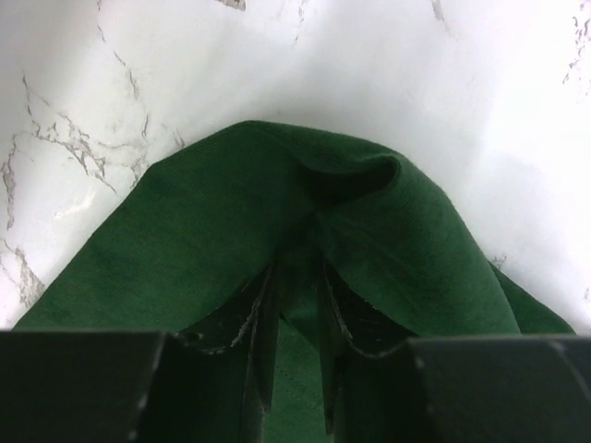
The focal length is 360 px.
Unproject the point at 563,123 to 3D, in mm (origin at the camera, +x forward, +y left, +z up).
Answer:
(146, -107, 41)

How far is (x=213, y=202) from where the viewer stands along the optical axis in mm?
142

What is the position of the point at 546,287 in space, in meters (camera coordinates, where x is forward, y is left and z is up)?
(0.163, -0.112, -0.030)

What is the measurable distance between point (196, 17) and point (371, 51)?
0.216ft

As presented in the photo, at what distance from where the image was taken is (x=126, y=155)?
14.1 centimetres

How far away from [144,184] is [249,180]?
41 mm

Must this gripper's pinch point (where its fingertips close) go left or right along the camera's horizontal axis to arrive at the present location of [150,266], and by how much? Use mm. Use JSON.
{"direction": "left", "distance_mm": 60}

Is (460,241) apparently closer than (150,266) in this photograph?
Yes

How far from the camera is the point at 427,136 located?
144 mm

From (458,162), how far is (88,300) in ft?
0.535

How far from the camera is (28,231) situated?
0.146 meters

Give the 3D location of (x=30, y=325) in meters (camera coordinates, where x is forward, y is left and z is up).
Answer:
(0.151, 0.114, -0.043)

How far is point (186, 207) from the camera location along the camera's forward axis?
14.2cm

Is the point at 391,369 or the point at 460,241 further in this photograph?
the point at 460,241

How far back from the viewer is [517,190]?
0.497ft

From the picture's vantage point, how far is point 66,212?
0.475 feet

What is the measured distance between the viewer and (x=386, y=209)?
11.6cm

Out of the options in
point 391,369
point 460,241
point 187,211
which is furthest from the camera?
point 187,211

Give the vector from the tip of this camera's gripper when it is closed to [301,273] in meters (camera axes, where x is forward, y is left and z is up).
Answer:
(-0.001, -0.002, -0.002)

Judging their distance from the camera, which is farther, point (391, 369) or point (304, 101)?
point (304, 101)

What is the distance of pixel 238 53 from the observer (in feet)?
0.439

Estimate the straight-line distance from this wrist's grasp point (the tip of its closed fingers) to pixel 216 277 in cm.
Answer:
3.4

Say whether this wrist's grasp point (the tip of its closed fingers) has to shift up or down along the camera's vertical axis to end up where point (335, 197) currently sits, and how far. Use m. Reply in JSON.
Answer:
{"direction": "up", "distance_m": 0.028}

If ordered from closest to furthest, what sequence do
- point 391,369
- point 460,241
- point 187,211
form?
point 391,369 → point 460,241 → point 187,211

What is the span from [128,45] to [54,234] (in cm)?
8.1

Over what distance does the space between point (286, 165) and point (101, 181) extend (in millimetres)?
74

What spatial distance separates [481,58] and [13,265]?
0.206 metres
